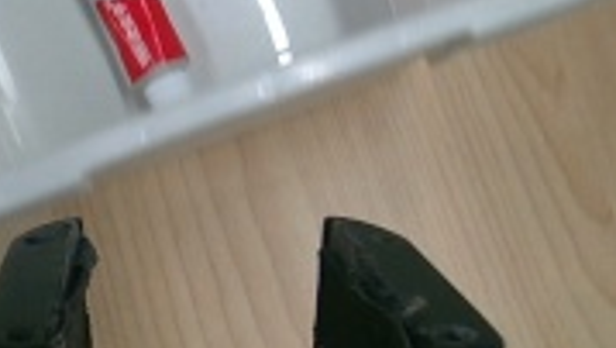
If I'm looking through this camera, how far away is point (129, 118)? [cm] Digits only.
25.0
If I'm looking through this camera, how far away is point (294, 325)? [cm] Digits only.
25.7
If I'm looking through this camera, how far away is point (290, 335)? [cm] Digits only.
25.7
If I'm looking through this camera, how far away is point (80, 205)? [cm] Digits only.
24.7
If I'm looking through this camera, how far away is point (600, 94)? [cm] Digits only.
28.2
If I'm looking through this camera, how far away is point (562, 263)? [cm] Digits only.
27.6
